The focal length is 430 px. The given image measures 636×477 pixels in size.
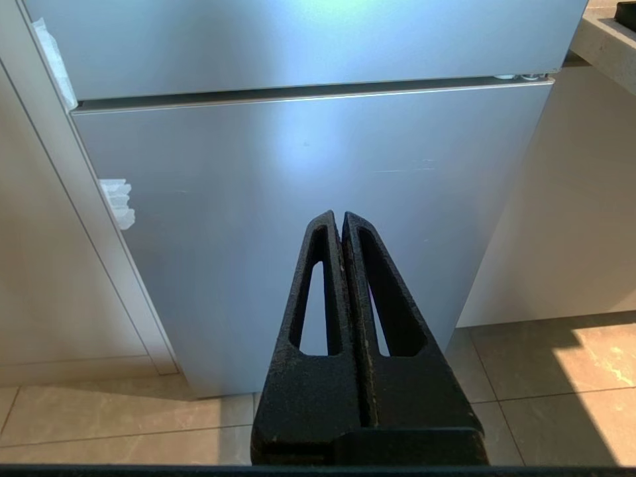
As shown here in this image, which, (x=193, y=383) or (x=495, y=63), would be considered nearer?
(x=495, y=63)

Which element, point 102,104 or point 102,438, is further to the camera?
point 102,438

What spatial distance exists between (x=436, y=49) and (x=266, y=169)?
0.863 feet

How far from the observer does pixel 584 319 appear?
1.24 m

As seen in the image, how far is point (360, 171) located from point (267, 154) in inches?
5.41

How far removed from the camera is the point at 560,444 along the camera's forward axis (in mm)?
1010

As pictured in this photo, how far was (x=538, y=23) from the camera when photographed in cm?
50.1

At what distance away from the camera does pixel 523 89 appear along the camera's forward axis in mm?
557

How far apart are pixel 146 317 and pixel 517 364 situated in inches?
37.46

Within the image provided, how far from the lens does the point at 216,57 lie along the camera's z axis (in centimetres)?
48.8

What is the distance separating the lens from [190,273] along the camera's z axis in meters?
0.74

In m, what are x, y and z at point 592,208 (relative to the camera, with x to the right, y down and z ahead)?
(0.520, -0.057, 0.825)

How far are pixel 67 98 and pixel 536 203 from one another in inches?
30.19

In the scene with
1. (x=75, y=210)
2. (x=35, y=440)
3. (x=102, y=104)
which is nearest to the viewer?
(x=102, y=104)

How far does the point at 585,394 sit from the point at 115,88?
1229mm

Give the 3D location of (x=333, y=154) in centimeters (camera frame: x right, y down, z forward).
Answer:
(2.1, -11.7, 59.5)

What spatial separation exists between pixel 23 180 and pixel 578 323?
137.6 centimetres

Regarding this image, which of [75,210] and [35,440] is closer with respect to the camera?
[75,210]

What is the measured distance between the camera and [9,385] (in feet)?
3.60

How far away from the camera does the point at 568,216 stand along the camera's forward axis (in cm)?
83.6

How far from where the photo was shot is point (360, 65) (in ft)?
1.69

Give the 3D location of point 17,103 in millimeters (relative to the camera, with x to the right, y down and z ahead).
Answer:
(-422, -189, 584)

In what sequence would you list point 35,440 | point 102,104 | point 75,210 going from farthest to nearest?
point 35,440
point 75,210
point 102,104
